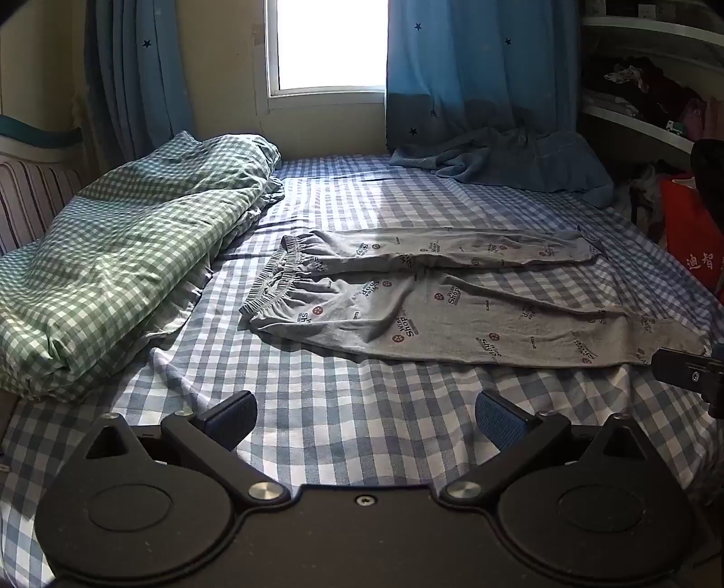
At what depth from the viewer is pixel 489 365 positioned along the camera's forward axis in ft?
1.44

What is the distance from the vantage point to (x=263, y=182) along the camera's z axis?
0.83 metres

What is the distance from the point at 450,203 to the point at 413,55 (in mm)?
807

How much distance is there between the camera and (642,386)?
1.253ft

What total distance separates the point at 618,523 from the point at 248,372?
0.44 m

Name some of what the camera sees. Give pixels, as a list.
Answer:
- blown-out window (333, 45)

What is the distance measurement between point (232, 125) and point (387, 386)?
4.243ft

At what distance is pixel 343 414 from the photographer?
1.240ft

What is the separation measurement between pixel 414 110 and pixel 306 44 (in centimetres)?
57.7

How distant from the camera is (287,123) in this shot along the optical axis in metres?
1.23

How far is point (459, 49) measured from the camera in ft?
3.57

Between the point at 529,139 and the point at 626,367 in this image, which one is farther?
the point at 529,139

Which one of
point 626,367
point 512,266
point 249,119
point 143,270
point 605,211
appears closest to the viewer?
point 626,367

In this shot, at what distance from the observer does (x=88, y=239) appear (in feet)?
1.66

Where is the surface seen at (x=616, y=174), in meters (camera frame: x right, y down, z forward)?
(1.066, -0.585, 1.060)

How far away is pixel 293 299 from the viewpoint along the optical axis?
54.7 cm

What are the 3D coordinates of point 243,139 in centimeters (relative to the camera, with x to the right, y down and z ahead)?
(-34.9, -49.2, 83.5)

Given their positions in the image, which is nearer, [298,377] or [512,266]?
[298,377]
